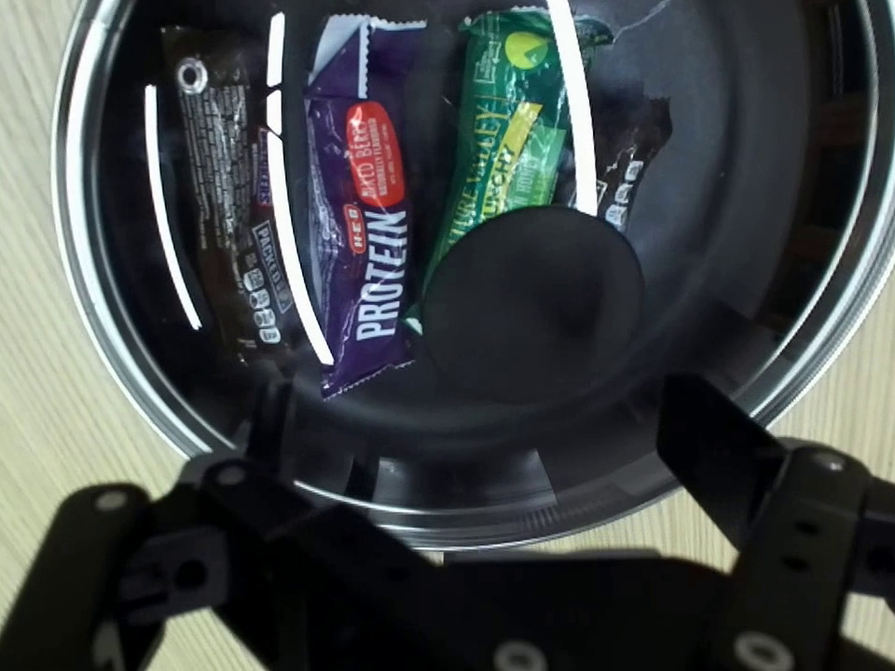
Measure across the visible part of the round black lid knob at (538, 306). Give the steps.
Real span ~ 5.7 cm
Edges: (426, 288), (637, 323)
Span in the image = sqrt((637 - 426)**2 + (323 - 288)**2) = 214 px
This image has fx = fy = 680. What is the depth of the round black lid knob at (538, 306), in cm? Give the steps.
Distance from the camera = focal length * real span / span in the image = 680 * 5.7 / 214 = 18.1 cm
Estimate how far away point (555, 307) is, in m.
0.182
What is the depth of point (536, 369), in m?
0.188
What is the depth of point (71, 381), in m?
0.329
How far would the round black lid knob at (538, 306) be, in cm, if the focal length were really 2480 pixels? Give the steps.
Distance from the camera = focal length * real span / span in the image = 2480 * 5.7 / 214 = 66.1 cm
